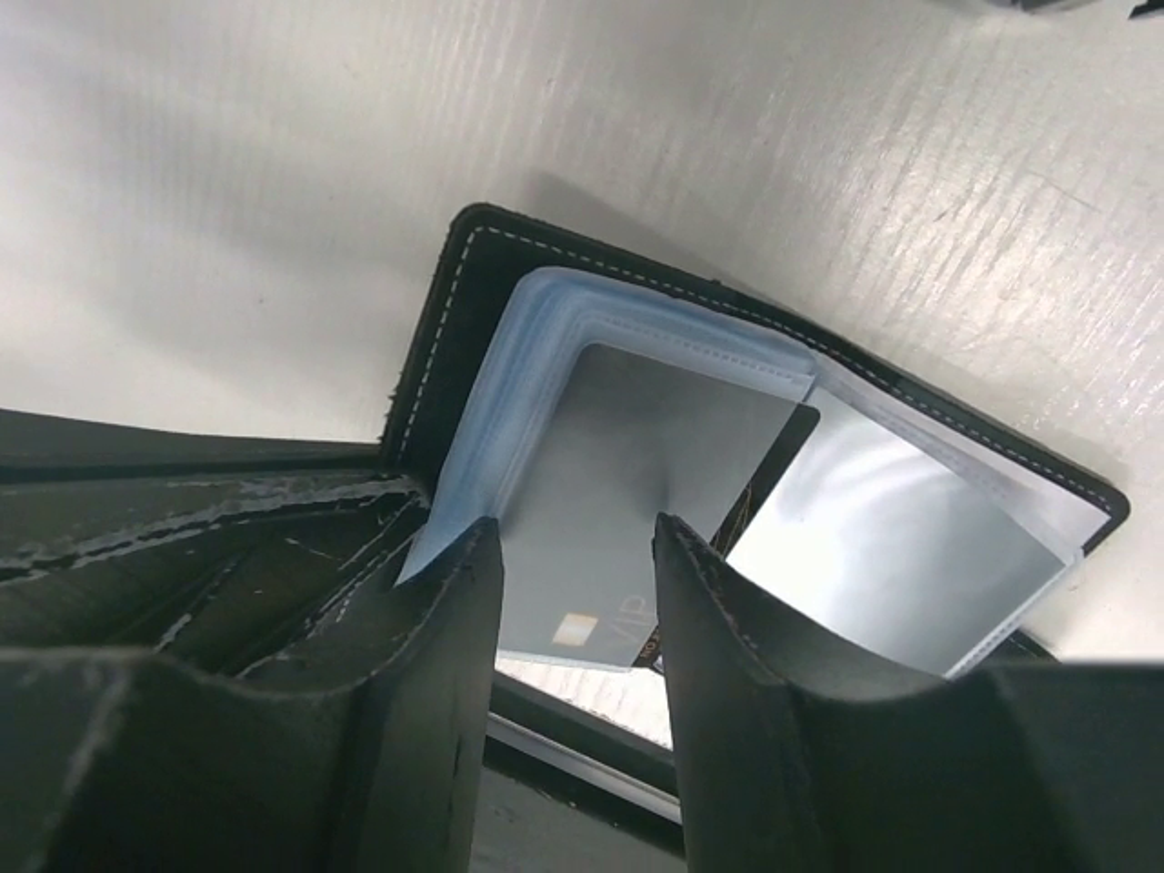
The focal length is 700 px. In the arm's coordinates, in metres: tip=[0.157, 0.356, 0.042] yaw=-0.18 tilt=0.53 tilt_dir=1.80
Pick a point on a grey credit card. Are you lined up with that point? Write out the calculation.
Grey credit card: at (648, 437)
Spot straight below the gripper: (562, 529)
Gap right in the image ≈ 0.017 m
Gap up in the image ≈ 0.022 m
Image right, in the arm's axes = (cos(yaw), sin(yaw)) = (cos(-0.18), sin(-0.18)) = (0.984, -0.179)
Image up, in the arm's axes = (-sin(yaw), cos(yaw)) = (0.179, 0.984)
Move = gap right × image right + gap up × image up = 0.017 × (0.984, -0.179) + 0.022 × (0.179, 0.984) = (0.021, 0.019) m
New position = tip + move = (0.157, 0.356) + (0.021, 0.019) = (0.178, 0.375) m
Distance to move = √(0.021² + 0.019²) = 0.028 m
Lined up (within 0.02 m)? 0.028 ≥ 0.02, so no
